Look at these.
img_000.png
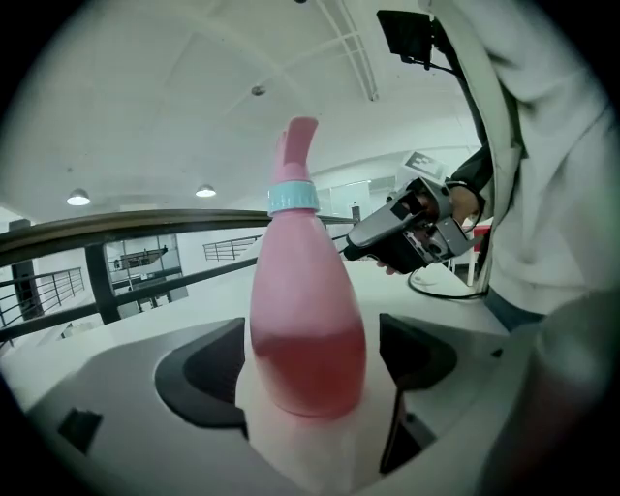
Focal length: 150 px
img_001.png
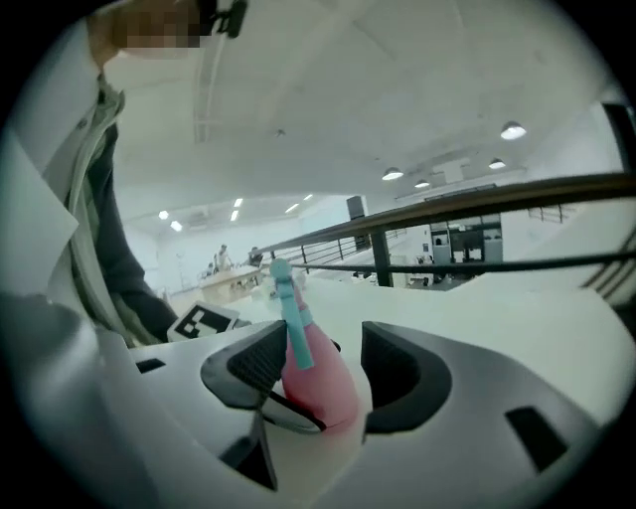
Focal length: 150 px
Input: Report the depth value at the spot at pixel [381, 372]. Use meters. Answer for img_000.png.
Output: Around 0.118 m.
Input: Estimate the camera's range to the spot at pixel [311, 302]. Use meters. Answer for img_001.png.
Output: Its depth is about 0.511 m.
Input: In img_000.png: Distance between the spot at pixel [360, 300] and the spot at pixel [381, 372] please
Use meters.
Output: I'd say 0.165 m.
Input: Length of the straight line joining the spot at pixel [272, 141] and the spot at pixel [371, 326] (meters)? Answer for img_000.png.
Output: About 3.633 m, straight-line.
